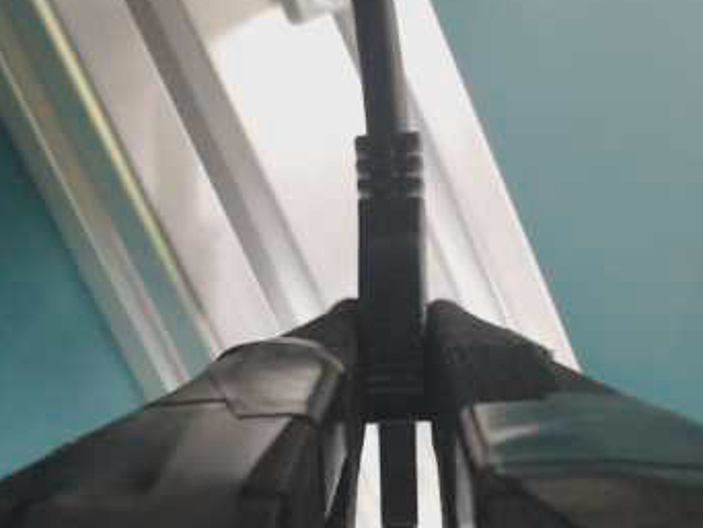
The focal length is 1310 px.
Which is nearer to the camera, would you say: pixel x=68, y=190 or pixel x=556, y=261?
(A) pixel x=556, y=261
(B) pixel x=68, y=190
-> B
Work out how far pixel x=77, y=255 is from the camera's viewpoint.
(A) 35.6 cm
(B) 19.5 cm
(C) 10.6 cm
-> B
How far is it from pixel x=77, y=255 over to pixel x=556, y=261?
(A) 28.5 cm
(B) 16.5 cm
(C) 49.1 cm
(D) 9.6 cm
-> D
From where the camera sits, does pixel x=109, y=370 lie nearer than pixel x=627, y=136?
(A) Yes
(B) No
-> A
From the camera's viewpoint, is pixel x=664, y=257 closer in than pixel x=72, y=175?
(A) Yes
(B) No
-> B
